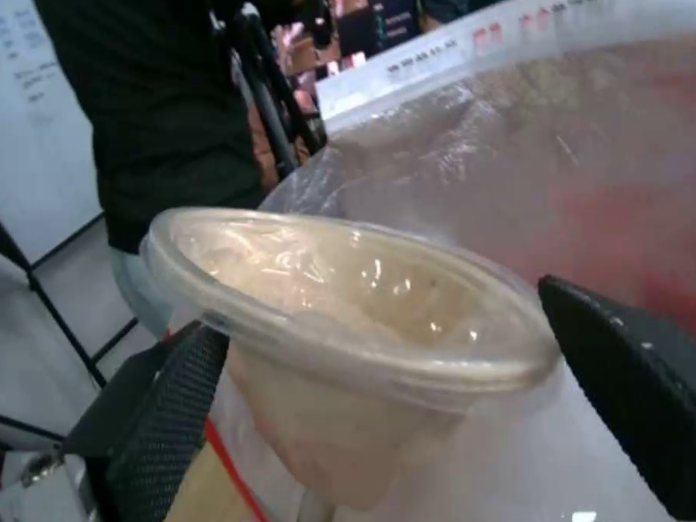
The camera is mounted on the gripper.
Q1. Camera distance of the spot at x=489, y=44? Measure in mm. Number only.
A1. 270

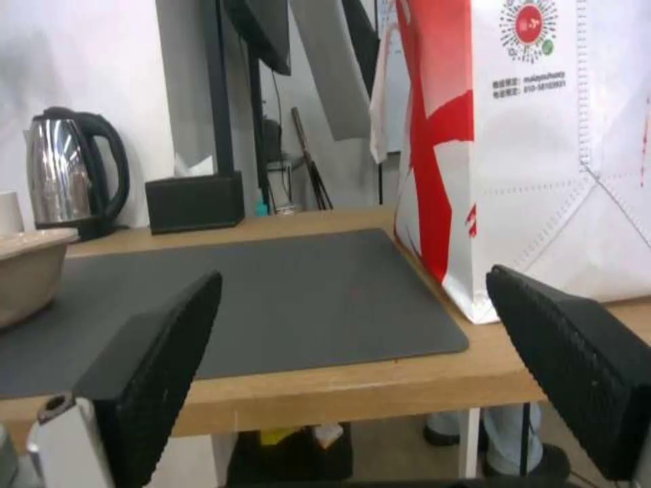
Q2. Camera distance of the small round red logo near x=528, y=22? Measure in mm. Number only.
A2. 272

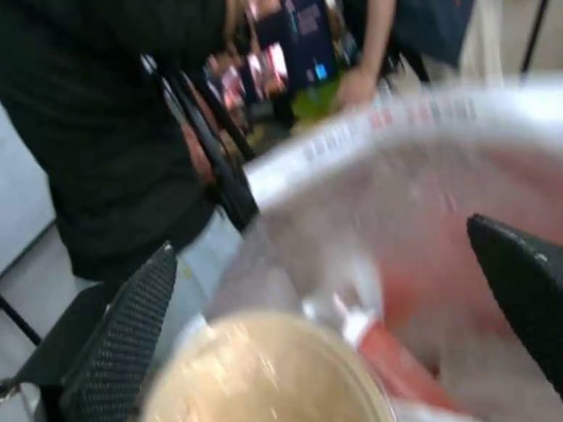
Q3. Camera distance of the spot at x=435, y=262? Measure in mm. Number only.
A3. 348

